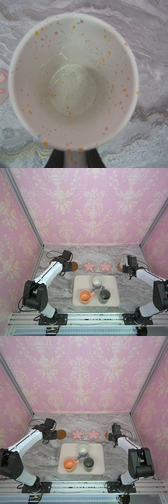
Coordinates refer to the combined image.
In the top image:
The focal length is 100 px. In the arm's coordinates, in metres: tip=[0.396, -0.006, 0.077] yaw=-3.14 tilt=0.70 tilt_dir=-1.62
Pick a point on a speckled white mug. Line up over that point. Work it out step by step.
Speckled white mug: pixel (73, 81)
Going straight down, the gripper lands at: (71, 126)
Offset right in the image ≈ 0.002 m
Offset up in the image ≈ 0.067 m
Image right, in the arm's axes = (cos(yaw), sin(yaw)) = (cos(-3.14), sin(-3.14)) = (-1.000, -0.002)
Image up, in the arm's axes = (-sin(yaw), cos(yaw)) = (0.002, -1.000)
Move = offset right × image right + offset up × image up = 0.002 × (-1.000, -0.002) + 0.067 × (0.002, -1.000) = (-0.002, -0.067) m
New position = tip + move = (0.396, -0.006) + (-0.002, -0.067) = (0.394, -0.073) m
Distance to move = √((-0.002)² + (-0.067)²) = 0.067 m
Lined up before moving (within 0.02 m)? 0.067 ≥ 0.02, so no
